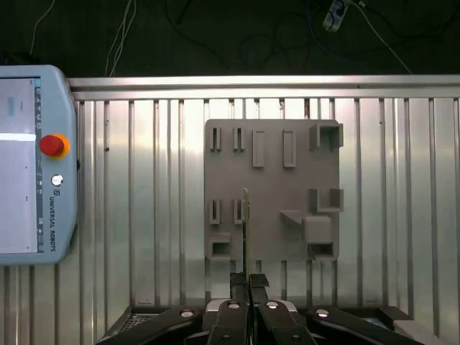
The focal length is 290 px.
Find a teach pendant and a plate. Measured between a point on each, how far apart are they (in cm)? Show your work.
Teach pendant: at (32, 165), depth ≈ 41.9 cm
Plate: at (274, 180), depth ≈ 44.0 cm
Difference across the image ≈ 36.2 cm
Depth difference = 44.0 − 41.9 = 2.1 cm
Total distance = √(difference across the image² + depth difference²) = √(36.2² + 2.1²) = 36.3 cm
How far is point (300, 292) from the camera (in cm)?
44.3
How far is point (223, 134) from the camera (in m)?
0.44
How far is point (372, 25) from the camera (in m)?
1.29
